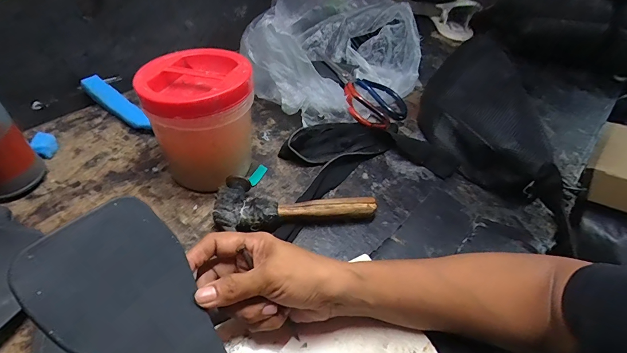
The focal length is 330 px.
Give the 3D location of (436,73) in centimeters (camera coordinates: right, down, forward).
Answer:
(19.9, -16.7, 54.1)

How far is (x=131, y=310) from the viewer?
0.226 meters

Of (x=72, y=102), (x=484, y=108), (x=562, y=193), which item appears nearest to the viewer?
(x=562, y=193)

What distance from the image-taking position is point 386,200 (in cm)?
44.8

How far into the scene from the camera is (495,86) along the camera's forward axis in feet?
1.644

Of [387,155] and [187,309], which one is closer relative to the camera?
[187,309]

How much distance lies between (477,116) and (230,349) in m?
0.431

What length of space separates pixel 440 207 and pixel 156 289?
35.2 centimetres

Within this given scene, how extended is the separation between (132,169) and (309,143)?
9.56 inches

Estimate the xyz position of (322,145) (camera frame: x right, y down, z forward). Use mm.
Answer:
(14, -46, 494)

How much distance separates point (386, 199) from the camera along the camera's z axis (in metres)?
0.450

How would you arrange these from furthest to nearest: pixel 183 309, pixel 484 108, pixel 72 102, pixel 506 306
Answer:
1. pixel 72 102
2. pixel 484 108
3. pixel 506 306
4. pixel 183 309

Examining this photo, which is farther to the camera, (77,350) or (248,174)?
(248,174)

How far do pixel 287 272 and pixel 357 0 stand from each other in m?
0.605

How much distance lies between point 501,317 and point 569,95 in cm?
57.6

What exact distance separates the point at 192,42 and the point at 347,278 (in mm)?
551

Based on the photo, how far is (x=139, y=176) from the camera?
43.9 centimetres

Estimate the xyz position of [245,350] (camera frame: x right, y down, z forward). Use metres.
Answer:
(-0.059, 0.150, 0.288)

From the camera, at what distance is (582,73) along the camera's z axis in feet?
2.375

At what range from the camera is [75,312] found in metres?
0.207

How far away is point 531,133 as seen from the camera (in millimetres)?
438

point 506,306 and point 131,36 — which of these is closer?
point 506,306

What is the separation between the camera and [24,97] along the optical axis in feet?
1.611
